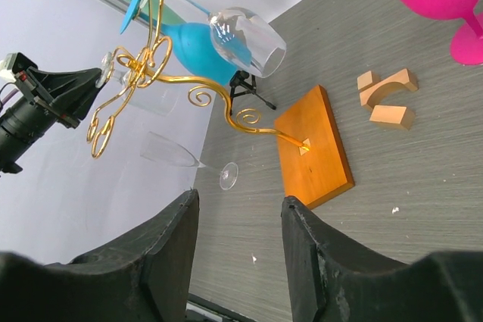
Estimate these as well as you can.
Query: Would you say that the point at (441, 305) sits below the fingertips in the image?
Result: yes
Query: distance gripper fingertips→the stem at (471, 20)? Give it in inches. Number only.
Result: 15.5
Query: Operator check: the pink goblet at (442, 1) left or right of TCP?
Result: right
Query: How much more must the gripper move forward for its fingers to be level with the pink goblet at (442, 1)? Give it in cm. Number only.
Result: 25.1
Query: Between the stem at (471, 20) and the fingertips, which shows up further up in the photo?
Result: the stem at (471, 20)
